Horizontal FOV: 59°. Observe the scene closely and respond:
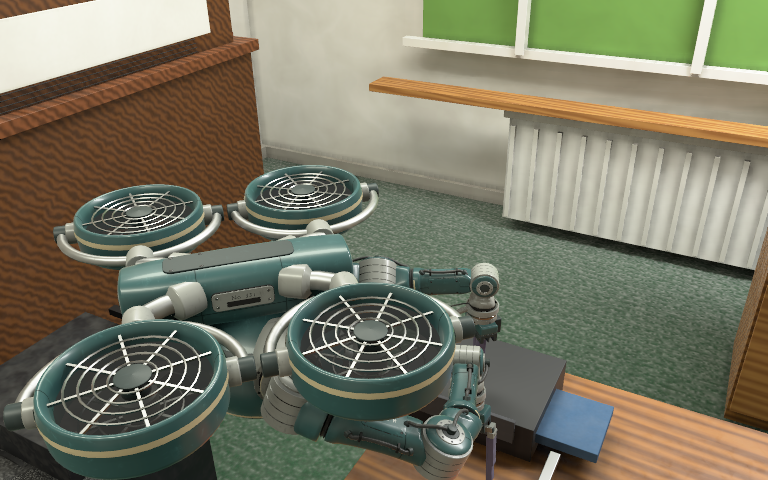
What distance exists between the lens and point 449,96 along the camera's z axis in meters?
3.782

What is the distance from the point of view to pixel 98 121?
2.492 m

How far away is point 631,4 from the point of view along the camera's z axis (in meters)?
3.424

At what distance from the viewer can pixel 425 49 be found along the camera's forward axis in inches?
165.20

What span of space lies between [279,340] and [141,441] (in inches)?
12.74

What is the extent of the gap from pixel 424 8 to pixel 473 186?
1158 millimetres

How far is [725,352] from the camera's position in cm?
302.2

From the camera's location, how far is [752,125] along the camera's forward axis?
10.706 ft

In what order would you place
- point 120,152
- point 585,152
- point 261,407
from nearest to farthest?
point 261,407
point 120,152
point 585,152

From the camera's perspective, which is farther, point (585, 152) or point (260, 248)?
point (585, 152)

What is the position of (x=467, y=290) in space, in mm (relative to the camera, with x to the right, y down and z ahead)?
(171, 104, 1387)

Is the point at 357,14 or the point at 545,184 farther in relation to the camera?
the point at 357,14

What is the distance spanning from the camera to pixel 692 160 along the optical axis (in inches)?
133.34

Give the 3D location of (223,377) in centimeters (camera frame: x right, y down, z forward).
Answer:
(-20.8, 17.8, 87.5)

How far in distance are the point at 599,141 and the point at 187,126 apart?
2.091 m

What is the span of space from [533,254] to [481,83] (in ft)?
3.635

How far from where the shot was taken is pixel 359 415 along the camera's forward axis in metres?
0.876

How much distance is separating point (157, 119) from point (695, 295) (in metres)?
2.700

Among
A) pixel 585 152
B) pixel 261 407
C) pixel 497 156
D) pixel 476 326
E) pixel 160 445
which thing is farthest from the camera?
pixel 497 156

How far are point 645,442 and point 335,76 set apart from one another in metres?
3.591

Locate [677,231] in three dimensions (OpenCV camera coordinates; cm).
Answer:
(155.4, -4.5, 357.9)

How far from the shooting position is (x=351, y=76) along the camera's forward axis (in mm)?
4537

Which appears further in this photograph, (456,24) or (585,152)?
(456,24)
